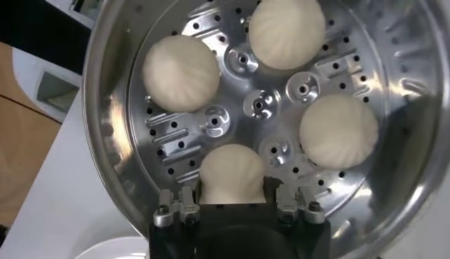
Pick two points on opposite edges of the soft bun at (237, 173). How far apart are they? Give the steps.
Real size ≈ 6.4 cm
Edges: (200, 173), (264, 173)
Size in the image = 264 - 200 = 64 px
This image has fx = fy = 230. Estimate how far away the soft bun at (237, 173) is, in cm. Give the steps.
Depth = focal length * real size / size in the image = 230 * 6.4 / 64 = 23.0 cm
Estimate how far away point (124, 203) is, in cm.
18.8
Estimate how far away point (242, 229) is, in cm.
14.2
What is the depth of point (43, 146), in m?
1.169
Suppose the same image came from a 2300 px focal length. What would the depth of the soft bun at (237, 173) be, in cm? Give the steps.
Depth = focal length * real size / size in the image = 2300 * 6.4 / 64 = 230.0 cm
